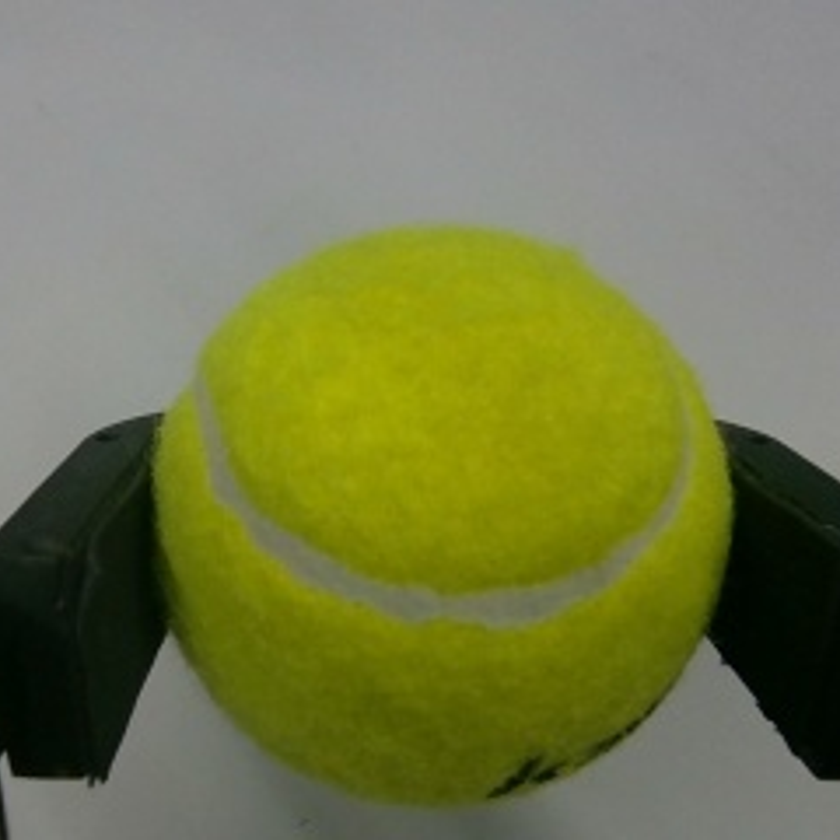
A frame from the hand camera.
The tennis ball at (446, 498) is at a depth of 6.8 cm.
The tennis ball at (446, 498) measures 5.8 cm across.
